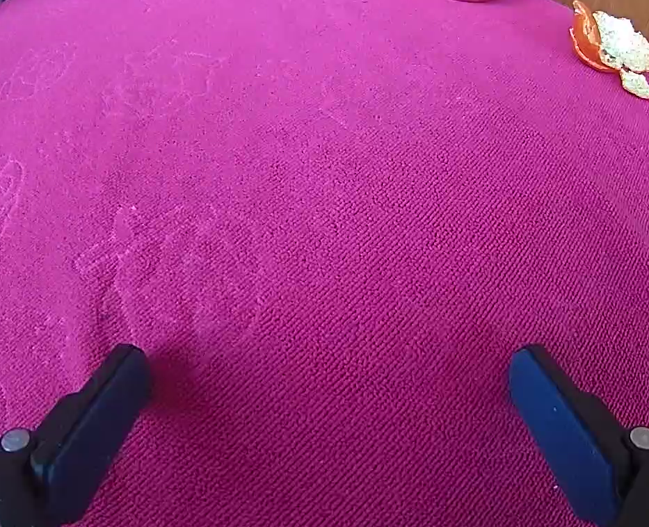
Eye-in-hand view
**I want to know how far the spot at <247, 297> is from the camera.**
12.6 cm

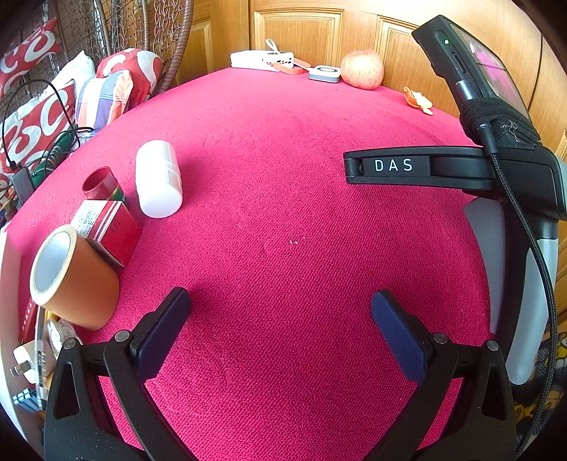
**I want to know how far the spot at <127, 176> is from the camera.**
17.8 cm

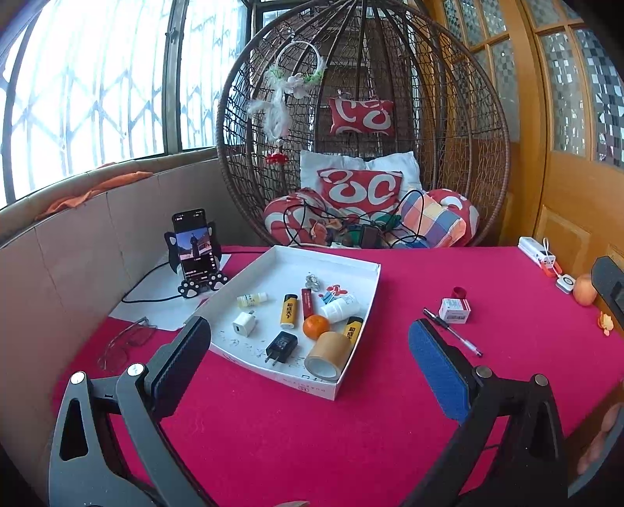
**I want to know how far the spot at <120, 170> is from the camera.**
42.1 cm

